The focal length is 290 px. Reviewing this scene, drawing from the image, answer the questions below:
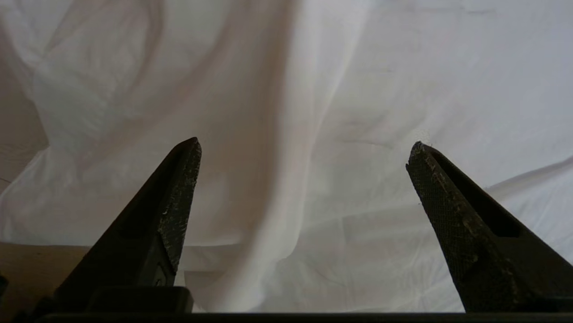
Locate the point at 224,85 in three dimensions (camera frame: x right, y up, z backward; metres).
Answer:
(-0.031, 0.039, -0.146)

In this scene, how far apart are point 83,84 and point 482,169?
0.244 metres

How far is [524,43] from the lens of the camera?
0.155 meters

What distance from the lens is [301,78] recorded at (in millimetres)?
137

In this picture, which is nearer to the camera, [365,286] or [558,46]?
[558,46]

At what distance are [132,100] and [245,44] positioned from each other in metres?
0.077

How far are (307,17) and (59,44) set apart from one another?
17.9 centimetres

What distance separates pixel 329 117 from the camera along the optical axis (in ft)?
0.491

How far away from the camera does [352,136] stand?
0.509ft

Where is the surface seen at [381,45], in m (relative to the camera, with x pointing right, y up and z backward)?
(0.047, 0.059, -0.146)

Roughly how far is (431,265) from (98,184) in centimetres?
23.7

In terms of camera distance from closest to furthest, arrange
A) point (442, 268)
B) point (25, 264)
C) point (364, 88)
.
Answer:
point (364, 88) < point (442, 268) < point (25, 264)

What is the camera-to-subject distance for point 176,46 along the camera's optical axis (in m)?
0.147

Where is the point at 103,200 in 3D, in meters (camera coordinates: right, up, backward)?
(-0.134, -0.028, -0.210)

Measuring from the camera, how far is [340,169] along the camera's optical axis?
0.538 ft

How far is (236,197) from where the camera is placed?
168 millimetres

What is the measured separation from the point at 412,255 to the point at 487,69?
0.396 feet

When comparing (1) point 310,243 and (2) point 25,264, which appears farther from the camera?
(2) point 25,264

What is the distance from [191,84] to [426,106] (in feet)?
0.407

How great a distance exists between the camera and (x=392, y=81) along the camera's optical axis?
149 mm

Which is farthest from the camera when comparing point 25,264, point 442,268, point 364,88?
point 25,264

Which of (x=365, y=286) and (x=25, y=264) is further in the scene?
(x=25, y=264)

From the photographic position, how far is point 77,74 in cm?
17.9
